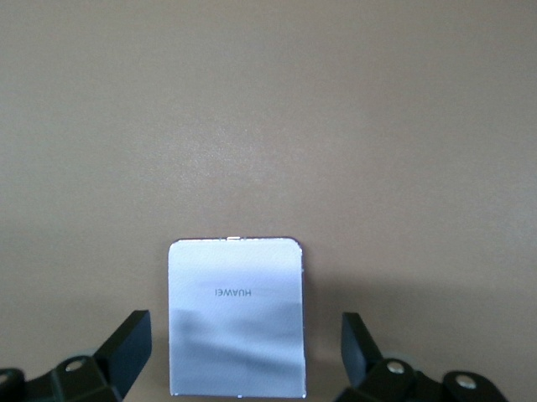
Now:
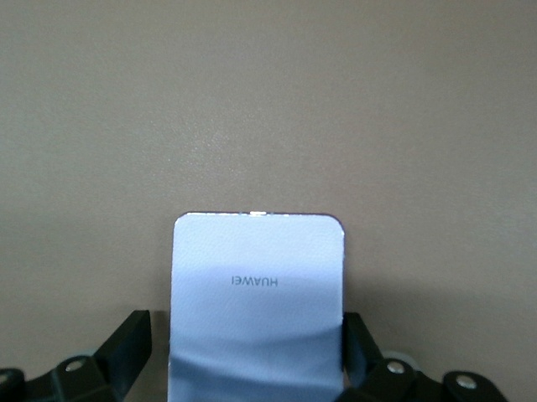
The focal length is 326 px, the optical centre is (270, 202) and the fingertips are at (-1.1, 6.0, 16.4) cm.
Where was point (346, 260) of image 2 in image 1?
[306, 272]
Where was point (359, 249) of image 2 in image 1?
[320, 261]
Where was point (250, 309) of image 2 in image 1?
[231, 314]
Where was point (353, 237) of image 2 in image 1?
[314, 252]
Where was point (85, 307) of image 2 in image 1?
[89, 305]
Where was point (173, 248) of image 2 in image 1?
[168, 268]
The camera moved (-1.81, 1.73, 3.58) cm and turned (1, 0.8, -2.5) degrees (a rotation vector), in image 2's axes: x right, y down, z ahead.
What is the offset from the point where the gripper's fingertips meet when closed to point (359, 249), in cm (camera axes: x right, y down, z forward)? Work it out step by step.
Match in image 1: (320, 261)
Lens distortion: small
Corrected for the turn = (320, 261) rotated by (-1, -0.8, 2.5) degrees = (313, 269)
Shift in x = 313 − 359 = -46 px
Pixels from centre = 313 − 270 = 43 px
Depth = (focal length × move right − pixels from centre × move ahead) ÷ shift = (326 × (-1.81) − 43 × 3.58) ÷ (-46) = (-590.06 − 153.94) ÷ (-46) = -744 ÷ (-46) = 16.2 cm
Right of the camera = (x − centre x) × depth ÷ focal length = (359 − 270) × 16.2 ÷ 326 = 4.4 cm
Down from the camera = (y − centre y) × depth ÷ focal length = (249 − 202) × 16.2 ÷ 326 = 2.3 cm
From the fingertips = (right, down, depth) − fingertips = (4.4, 2.3, 16.2) − (-1.1, 6.0, 16.4) = (5.5, -3.7, -0.2) cm
Between the fingers? no
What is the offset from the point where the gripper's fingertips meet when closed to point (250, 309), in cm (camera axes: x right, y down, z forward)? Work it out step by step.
Match in image 1: (231, 314)
Lens distortion: small
Corrected for the turn = (231, 314) rotated by (-1, -0.8, 2.5) degrees = (221, 319)
Shift in x = 221 − 250 = -29 px
Pixels from centre = 221 − 270 = -49 px
Depth = (focal length × move right − pixels from centre × move ahead) ÷ shift = (326 × (-1.81) − (-49) × 3.58) ÷ (-29) = (-590.06 − (-175.42)) ÷ (-29) = -414.64 ÷ (-29) = 14.3 cm
Right of the camera = (x − centre x) × depth ÷ focal length = (250 − 270) × 14.3 ÷ 326 = -0.9 cm
Down from the camera = (y − centre y) × depth ÷ focal length = (309 − 202) × 14.3 ÷ 326 = 4.7 cm
From the fingertips = (right, down, depth) − fingertips = (-0.9, 4.7, 14.3) − (-1.1, 6.0, 16.4) = (0.2, -1.3, -2.1) cm
Between the fingers? maybe
